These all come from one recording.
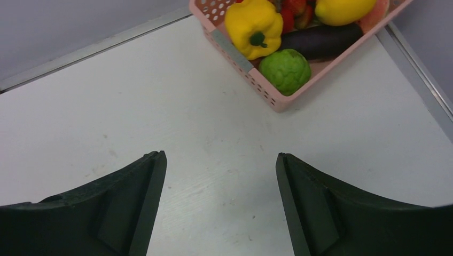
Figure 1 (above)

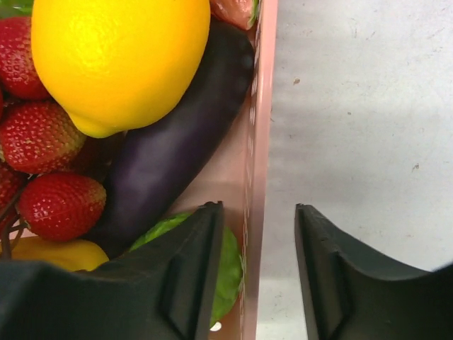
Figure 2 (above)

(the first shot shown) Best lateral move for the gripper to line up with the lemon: right.
